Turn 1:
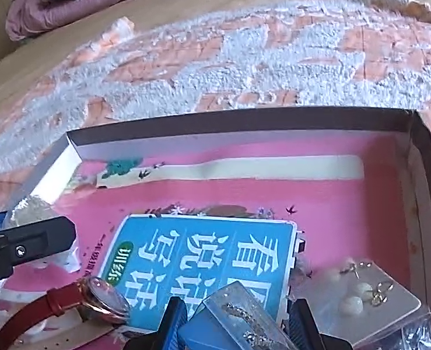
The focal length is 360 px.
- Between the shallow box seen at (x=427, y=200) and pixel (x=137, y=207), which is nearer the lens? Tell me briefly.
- I'd say the shallow box seen at (x=427, y=200).
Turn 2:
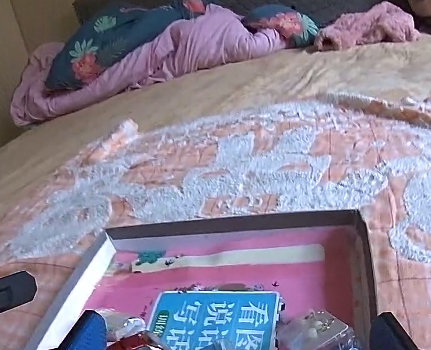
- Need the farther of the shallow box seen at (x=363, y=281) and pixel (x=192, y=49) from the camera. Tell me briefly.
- Pixel (x=192, y=49), by depth.
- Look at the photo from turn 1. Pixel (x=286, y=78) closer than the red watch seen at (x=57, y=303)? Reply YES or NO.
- NO
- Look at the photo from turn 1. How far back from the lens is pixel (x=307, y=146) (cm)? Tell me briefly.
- 25.4cm.
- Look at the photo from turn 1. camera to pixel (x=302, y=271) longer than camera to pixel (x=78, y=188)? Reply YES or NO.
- NO
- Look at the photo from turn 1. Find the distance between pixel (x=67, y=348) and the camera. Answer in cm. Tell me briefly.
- The depth is 17.3cm.
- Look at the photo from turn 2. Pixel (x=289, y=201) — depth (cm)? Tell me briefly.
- I'd estimate 44.5cm.
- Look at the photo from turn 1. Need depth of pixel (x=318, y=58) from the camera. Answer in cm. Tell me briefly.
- Estimated at 39.8cm.
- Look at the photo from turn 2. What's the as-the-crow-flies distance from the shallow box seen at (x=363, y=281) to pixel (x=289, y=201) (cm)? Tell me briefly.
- roughly 17.9cm
